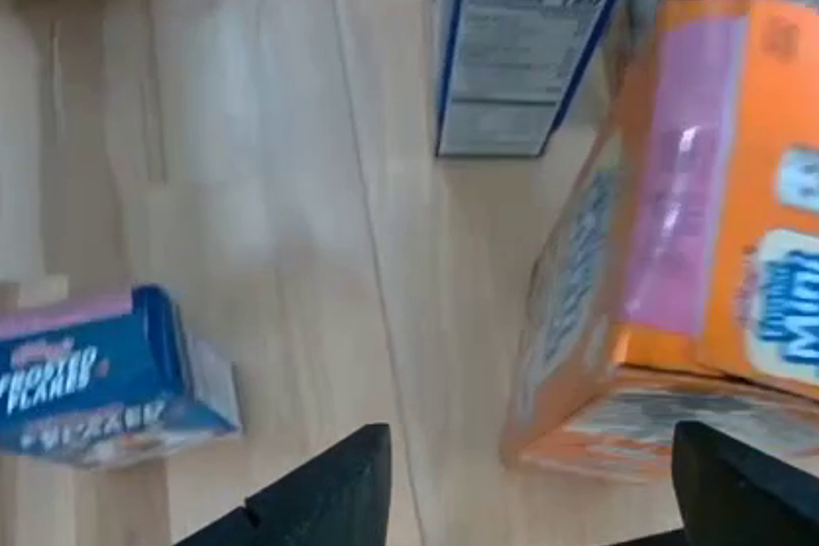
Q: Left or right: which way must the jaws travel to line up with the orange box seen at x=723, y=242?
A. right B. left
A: A.
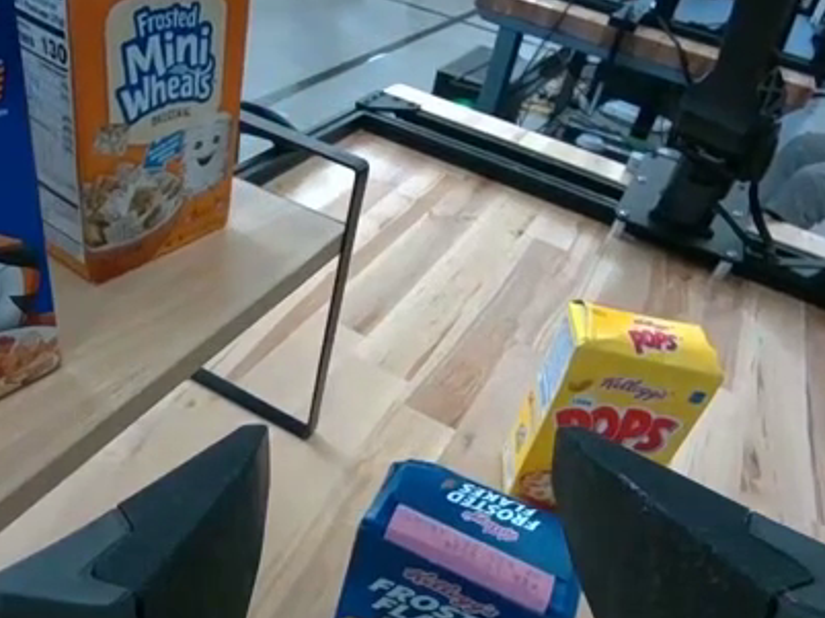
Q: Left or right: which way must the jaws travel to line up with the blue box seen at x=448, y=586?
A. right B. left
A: A.
